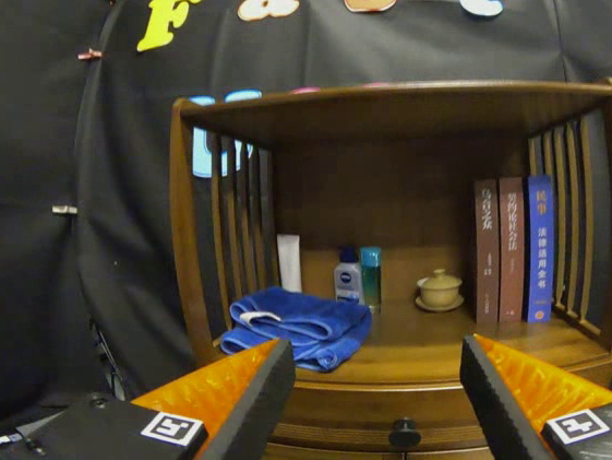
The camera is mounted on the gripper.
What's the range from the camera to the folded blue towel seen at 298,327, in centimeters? approximately 47.1 cm
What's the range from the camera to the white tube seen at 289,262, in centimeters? approximately 69.1 cm
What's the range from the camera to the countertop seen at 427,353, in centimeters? approximately 44.2 cm
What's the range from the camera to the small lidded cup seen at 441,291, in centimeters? approximately 57.9 cm
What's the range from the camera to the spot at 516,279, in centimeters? approximately 47.8 cm
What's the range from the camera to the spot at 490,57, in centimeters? approximately 88.9 cm
